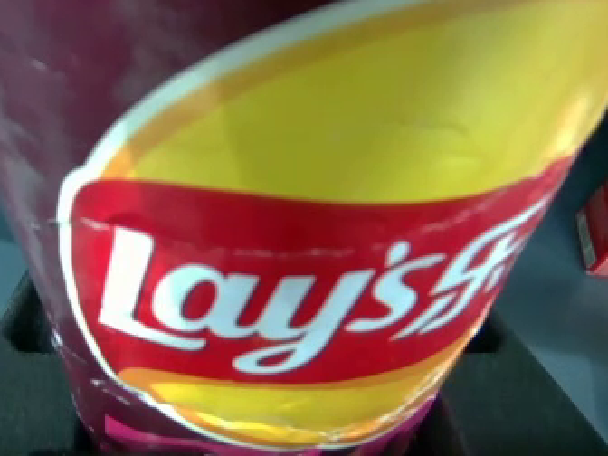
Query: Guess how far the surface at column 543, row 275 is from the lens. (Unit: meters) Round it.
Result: 0.38
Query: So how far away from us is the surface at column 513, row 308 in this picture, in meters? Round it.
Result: 0.36
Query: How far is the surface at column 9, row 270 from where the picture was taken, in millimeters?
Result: 332
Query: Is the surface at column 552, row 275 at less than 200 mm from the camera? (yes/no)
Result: no
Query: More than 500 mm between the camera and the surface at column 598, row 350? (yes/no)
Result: no
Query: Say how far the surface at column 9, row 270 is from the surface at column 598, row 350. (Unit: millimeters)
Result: 333
